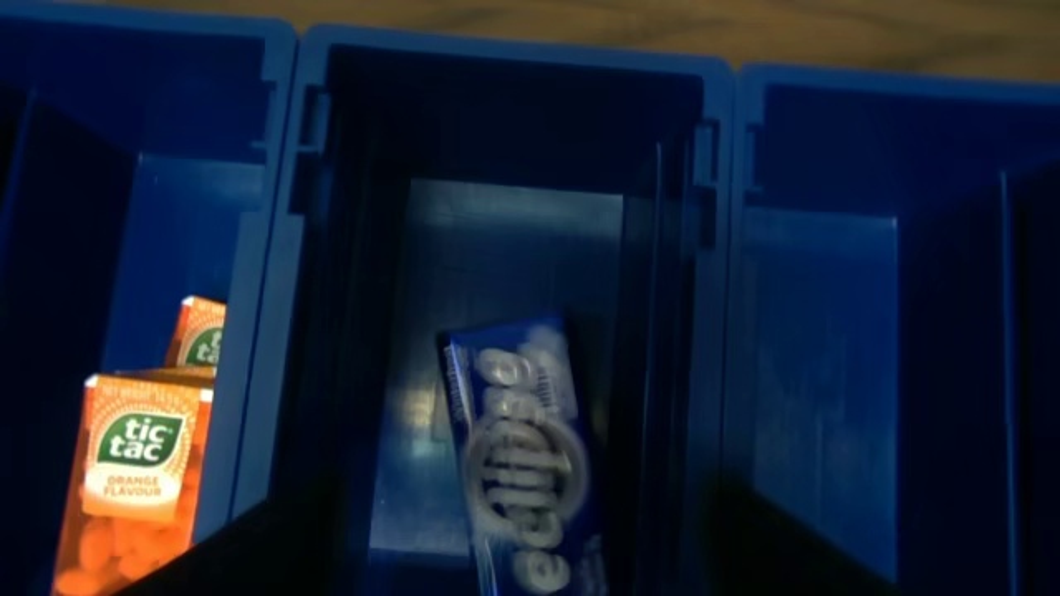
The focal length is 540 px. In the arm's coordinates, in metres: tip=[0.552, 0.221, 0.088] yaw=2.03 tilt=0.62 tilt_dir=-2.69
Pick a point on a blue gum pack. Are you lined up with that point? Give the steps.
Blue gum pack: at (527, 456)
Where the gripper would land, going straight down: (527, 437)
Gap right in the image ≈ 0.001 m
Gap up in the image ≈ -0.005 m
Image right, in the arm's axes = (cos(yaw), sin(yaw)) = (cos(2.03), sin(2.03)) = (-0.443, 0.896)
Image up, in the arm's axes = (-sin(yaw), cos(yaw)) = (-0.896, -0.443)
Move = gap right · image right + gap up · image up = 0.001 · (-0.443, 0.896) + (-0.005) · (-0.896, -0.443) = (0.004, 0.003) m
Goal = tip + move = (0.552, 0.221) + (0.004, 0.003) = (0.556, 0.224) m
Length of the move = √(0.004² + 0.003²) = 0.005 m
Lined up (within 0.02 m)? 0.005 < 0.02, so yes
